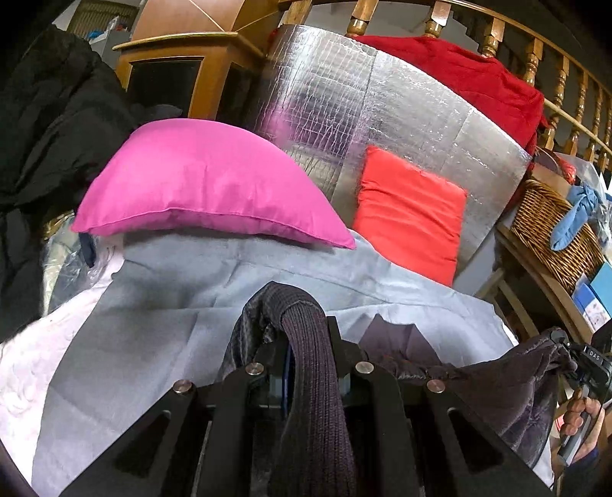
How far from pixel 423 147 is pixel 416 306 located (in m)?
0.51

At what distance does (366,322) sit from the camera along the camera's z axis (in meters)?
0.36

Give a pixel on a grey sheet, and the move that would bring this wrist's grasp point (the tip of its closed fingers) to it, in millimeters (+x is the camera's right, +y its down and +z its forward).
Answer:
(152,305), offset (-201, 25, 123)

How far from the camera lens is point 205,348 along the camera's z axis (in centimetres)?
23.7

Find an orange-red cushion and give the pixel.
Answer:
[409, 218]

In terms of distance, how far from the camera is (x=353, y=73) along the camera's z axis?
20.30 inches

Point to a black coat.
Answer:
(45, 126)

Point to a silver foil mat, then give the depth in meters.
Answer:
(381, 107), 0.568 meters

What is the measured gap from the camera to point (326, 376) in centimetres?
7.4

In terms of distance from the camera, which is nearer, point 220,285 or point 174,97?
point 220,285

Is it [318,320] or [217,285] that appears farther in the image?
[217,285]

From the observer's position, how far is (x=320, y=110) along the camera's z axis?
0.61 meters

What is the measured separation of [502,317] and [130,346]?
121.0 cm

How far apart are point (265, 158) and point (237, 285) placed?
18.1 centimetres

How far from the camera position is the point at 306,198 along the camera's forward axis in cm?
31.8

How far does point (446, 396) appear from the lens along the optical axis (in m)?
0.06

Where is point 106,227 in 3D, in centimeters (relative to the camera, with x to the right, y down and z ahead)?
(-20.8, -3.4, 17.5)

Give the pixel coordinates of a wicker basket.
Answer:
(550,225)

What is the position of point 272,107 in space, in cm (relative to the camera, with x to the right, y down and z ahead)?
(-10.2, -47.4, 60.8)

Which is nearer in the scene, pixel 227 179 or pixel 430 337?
pixel 227 179

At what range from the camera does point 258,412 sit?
65 millimetres

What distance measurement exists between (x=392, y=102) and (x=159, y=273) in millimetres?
733

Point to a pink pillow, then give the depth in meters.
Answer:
(206,186), 0.228 meters
